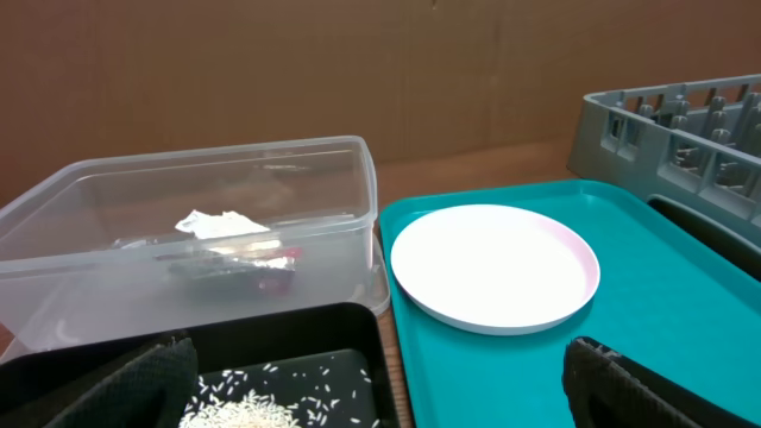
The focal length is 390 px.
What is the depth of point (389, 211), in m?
0.466
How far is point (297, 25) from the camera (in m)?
0.511
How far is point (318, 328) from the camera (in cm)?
29.3
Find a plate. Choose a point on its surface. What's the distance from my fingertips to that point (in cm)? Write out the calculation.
Where the fingertips would meet: pixel (378, 352), depth ≈ 9.5 cm
Plate: pixel (495, 268), depth ≈ 37.1 cm
Forward = object depth - fingertip depth = 37.1 - 9.5 = 27.6 cm
Right of the fingertips ≈ 11.0 cm
Down from the fingertips ≈ 1.7 cm
Distance = √(forward² + right² + down²) = √(27.6² + 11.0² + 1.7²) = 29.8 cm
